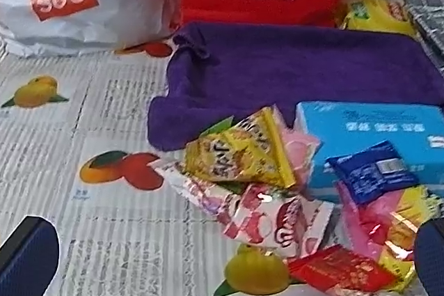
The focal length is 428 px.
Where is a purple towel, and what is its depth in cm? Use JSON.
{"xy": [301, 75], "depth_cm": 55.1}
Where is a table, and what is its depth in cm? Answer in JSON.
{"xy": [120, 270], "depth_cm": 30.5}
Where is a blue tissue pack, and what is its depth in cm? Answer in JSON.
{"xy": [417, 144], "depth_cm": 36.4}
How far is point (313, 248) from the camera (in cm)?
32.5
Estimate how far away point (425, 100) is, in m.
0.513
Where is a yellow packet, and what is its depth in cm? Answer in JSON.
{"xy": [238, 155], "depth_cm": 32.1}
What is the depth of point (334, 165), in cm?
33.5
